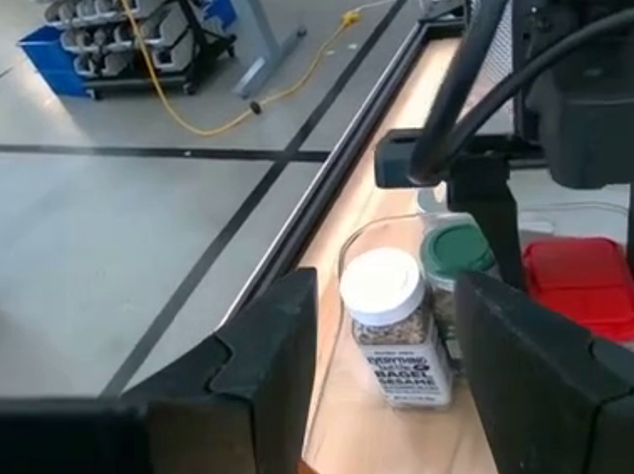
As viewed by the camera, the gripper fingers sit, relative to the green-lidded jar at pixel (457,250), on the left.
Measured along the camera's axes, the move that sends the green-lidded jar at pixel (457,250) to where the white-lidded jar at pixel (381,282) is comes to 4.1 centimetres left, 1.7 centimetres down and 0.0 centimetres back.
